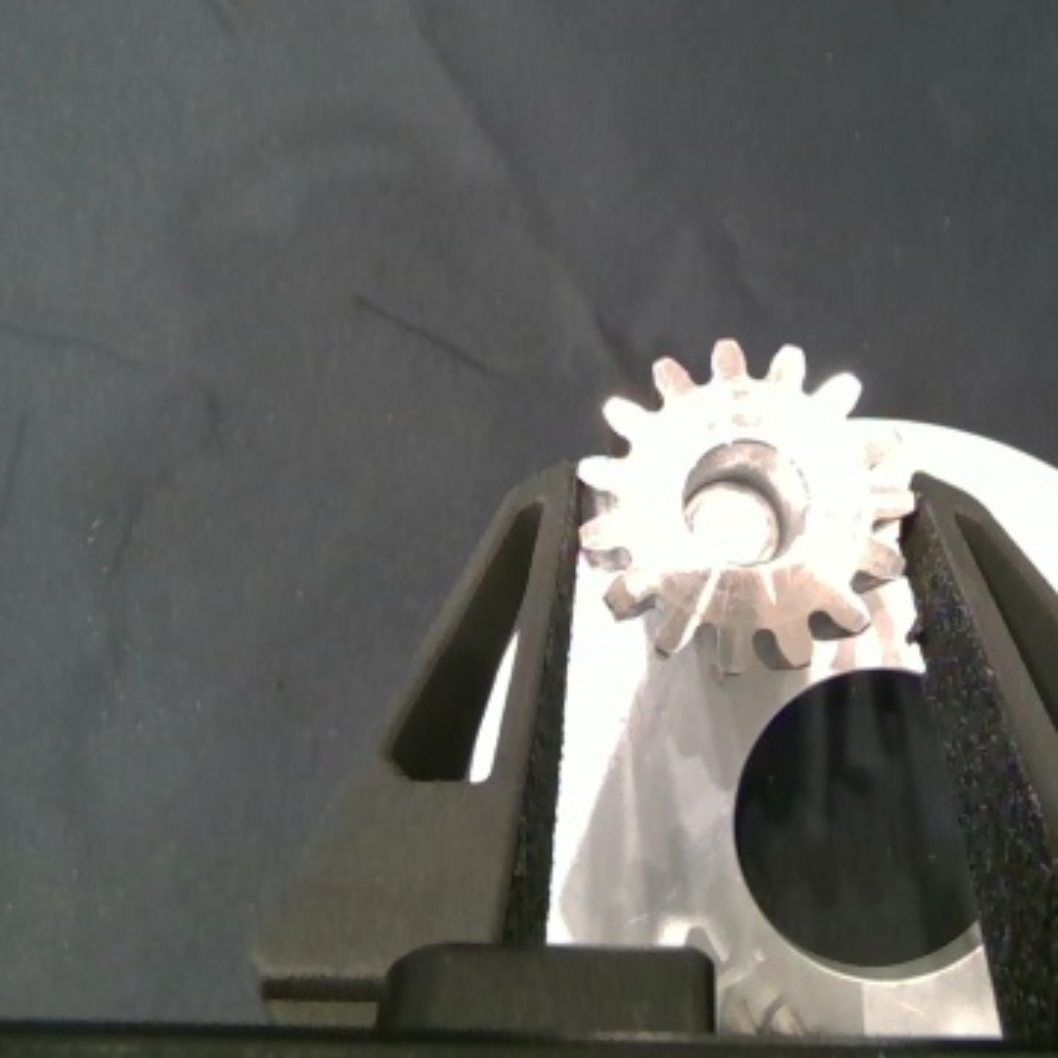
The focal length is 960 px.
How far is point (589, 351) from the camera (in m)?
0.178
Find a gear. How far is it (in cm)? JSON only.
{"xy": [756, 501], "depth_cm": 12.2}
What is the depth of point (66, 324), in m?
0.171
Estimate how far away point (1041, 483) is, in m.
0.175
